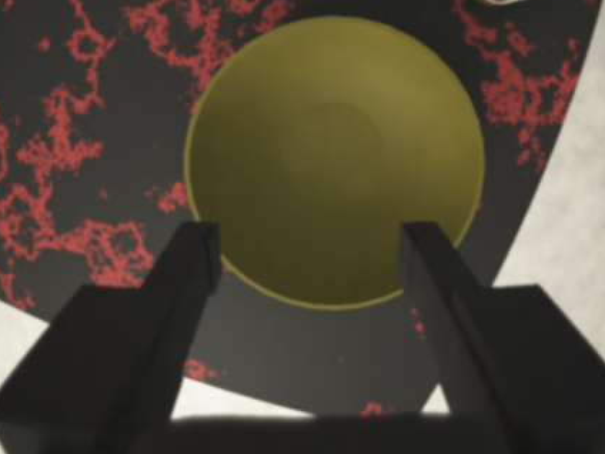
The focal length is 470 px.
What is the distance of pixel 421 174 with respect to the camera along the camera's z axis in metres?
0.309

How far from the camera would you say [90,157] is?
32.9 cm

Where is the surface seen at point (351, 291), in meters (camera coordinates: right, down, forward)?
(0.032, 0.043, 0.305)

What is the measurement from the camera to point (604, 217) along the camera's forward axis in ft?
3.221

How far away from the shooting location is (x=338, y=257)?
32.4 centimetres

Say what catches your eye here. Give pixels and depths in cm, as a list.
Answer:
- bowl [331,159]: 32.0 cm

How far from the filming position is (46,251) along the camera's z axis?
0.360m

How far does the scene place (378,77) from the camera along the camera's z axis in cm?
28.7

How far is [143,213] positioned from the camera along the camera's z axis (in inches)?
13.51

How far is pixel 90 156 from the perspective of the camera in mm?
329

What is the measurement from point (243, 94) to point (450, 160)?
13.9 cm

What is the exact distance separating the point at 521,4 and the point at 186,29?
239 mm

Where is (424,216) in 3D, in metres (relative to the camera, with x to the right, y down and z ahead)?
(0.082, -0.007, 0.307)
